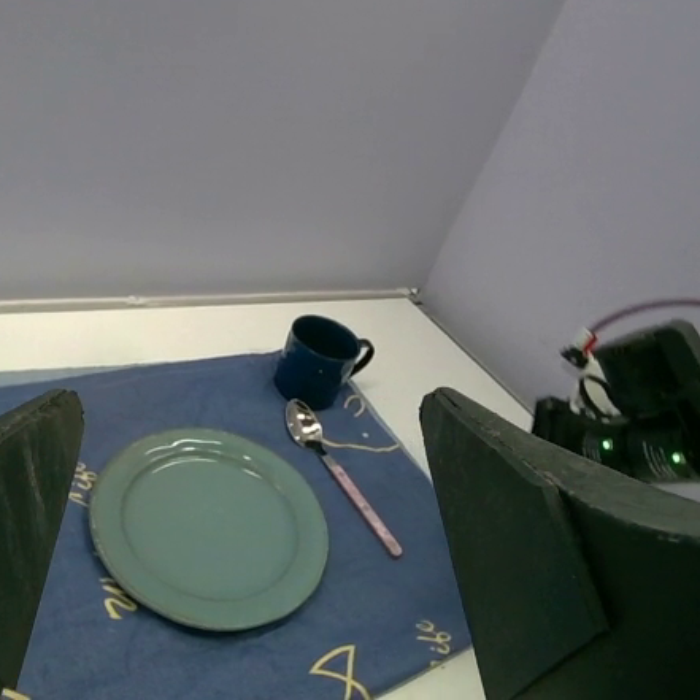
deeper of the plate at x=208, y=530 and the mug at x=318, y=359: mug
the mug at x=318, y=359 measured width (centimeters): 9
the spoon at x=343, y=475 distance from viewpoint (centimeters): 67
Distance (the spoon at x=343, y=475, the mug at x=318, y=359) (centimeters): 13
